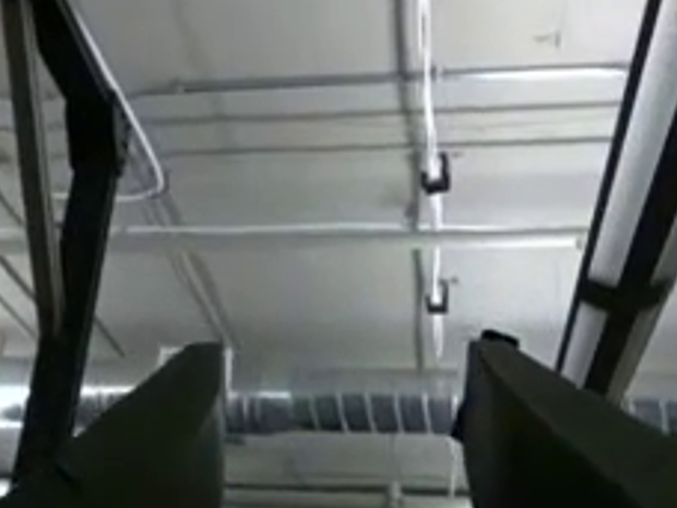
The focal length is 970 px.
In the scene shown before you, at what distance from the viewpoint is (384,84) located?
9.544 feet

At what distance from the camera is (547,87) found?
115.16 inches

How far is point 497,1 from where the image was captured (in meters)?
2.604

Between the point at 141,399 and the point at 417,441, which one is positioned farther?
the point at 417,441

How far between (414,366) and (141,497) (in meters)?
4.615

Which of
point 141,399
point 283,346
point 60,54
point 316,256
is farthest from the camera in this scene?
point 283,346

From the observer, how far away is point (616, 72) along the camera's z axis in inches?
112.34

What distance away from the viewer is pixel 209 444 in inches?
3.39

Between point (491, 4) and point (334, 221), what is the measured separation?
3.956ft

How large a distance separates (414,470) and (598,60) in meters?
3.174

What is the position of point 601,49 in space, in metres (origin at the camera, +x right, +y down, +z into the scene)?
(0.736, -0.582, 2.769)

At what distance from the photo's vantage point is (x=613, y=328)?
2425 millimetres

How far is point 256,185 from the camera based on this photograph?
339.2 cm

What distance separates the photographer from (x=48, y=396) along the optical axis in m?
0.769

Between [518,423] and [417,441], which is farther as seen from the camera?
[417,441]

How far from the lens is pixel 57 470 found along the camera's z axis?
7.1 cm

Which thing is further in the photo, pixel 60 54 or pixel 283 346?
pixel 283 346

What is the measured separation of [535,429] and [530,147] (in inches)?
124.86

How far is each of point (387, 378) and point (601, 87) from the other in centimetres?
207.4

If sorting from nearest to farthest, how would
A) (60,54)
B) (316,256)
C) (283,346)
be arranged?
(60,54), (316,256), (283,346)

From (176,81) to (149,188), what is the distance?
609mm

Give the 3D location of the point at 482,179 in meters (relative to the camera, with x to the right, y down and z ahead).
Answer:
(0.484, -0.258, 3.348)

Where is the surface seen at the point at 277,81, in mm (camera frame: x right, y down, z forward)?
(-191, -524, 2893)
